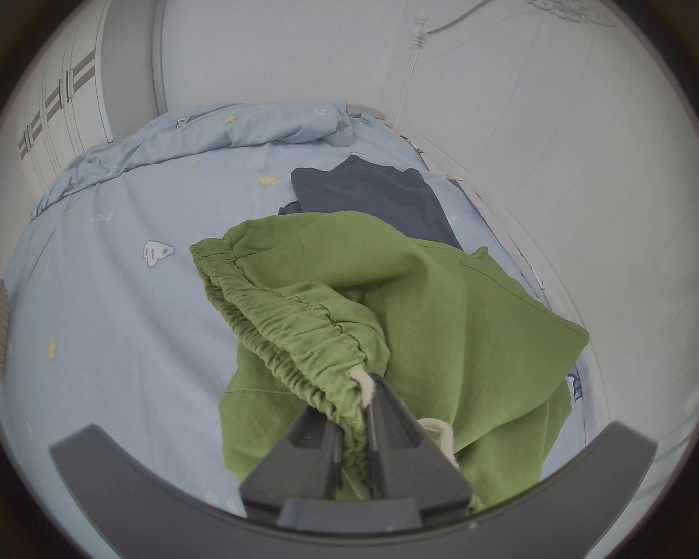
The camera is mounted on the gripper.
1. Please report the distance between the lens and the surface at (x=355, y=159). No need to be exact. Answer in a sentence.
In camera coordinates, the surface at (x=355, y=159) has a depth of 14 in.
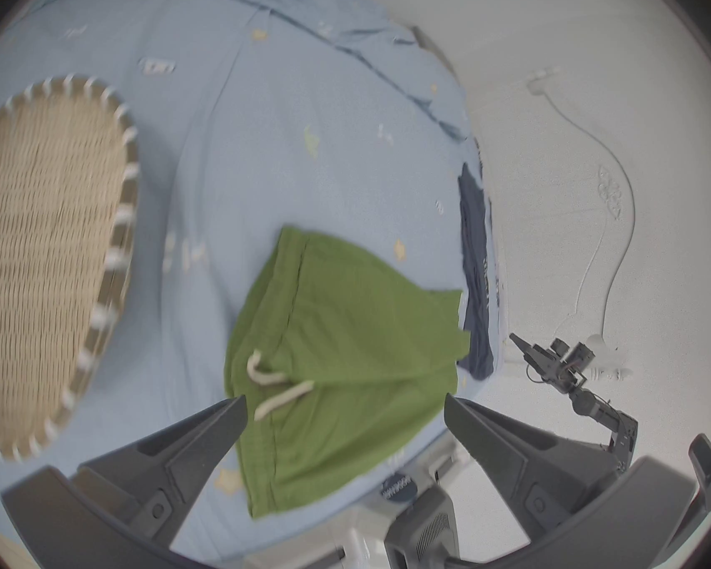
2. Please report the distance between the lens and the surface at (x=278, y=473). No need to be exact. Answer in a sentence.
In camera coordinates, the surface at (x=278, y=473) has a depth of 7 in.
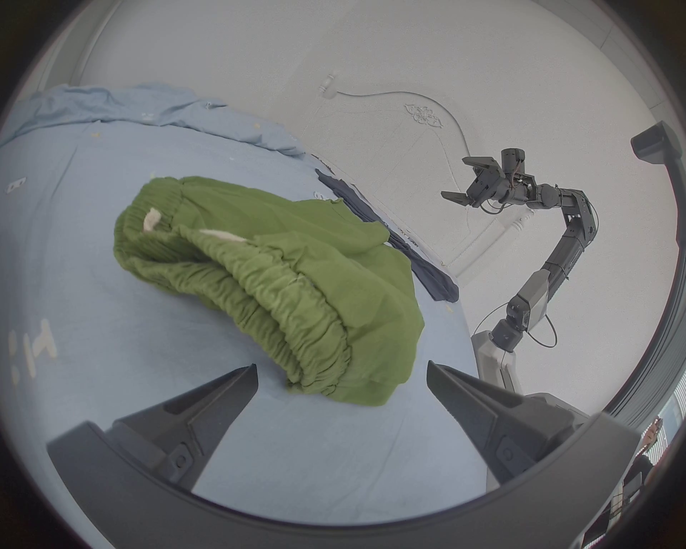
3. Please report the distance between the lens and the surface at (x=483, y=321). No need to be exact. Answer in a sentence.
In camera coordinates, the surface at (x=483, y=321) has a depth of 31 in.
